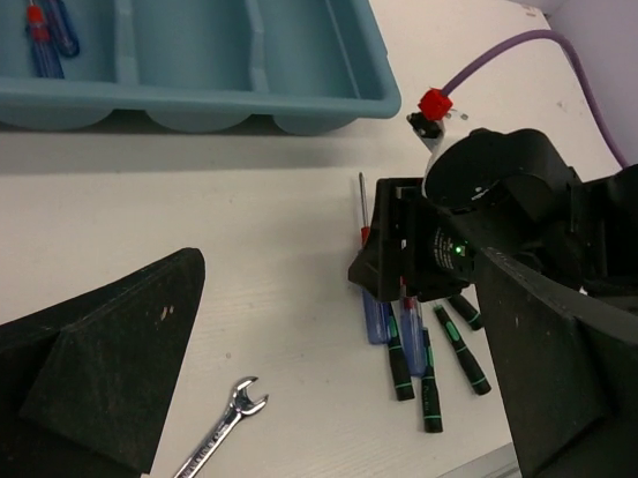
**If pixel rows were numbered from the bottom of the photo upward, which of the blue-handled screwdriver at x=58, y=16 or the small silver wrench at x=240, y=408 would sit on a lower-numbered row?**
The small silver wrench.

**Scanning the photo from the right edge inward, does the small silver wrench at x=240, y=408 show up later than the blue-handled screwdriver at x=58, y=16?**
No.

**If the blue-handled screwdriver at x=58, y=16 is dragged toward the small silver wrench at x=240, y=408, which side of the blue-handled screwdriver at x=58, y=16 trails, left or right?**
Left.

**With y measured downward from the top of the image, whose center has the lower y number, the small silver wrench at x=240, y=408 or the blue-handled screwdriver at x=58, y=16?**
The blue-handled screwdriver.

